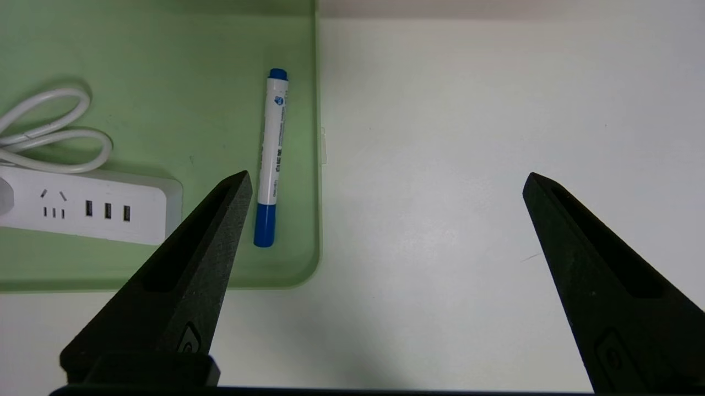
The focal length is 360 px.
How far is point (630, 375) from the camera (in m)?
0.067
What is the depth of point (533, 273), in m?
0.342
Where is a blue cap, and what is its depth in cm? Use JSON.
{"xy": [265, 226], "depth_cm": 30.0}
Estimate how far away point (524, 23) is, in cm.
28.9
